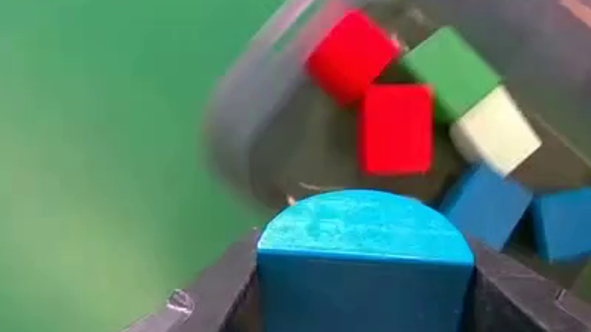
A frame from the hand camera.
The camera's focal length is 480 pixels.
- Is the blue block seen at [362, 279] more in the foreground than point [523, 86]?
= Yes.
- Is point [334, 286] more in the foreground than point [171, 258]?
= Yes.
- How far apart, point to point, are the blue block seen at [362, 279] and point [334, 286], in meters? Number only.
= 0.005
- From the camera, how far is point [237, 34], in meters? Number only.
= 0.250
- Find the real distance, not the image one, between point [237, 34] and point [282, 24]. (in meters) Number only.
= 0.024
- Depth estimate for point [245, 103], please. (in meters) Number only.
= 0.247
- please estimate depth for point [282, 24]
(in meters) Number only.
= 0.253
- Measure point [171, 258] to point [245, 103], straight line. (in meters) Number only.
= 0.085
